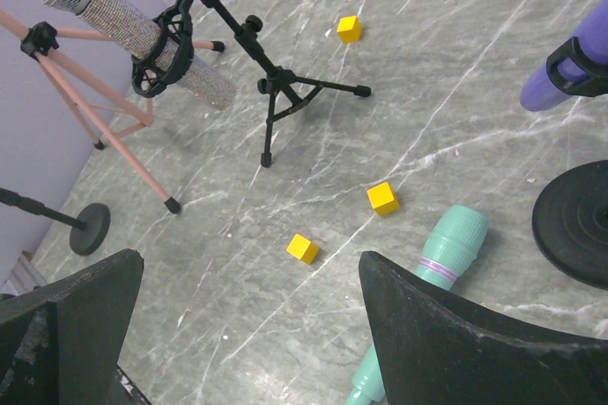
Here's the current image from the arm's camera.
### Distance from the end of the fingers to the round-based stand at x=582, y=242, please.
0.321 m.

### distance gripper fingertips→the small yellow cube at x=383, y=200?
0.304 m.

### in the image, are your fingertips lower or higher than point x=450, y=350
Higher.

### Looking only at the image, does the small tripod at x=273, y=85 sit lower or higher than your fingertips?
Higher.

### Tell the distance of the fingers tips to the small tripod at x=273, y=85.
0.400 m.

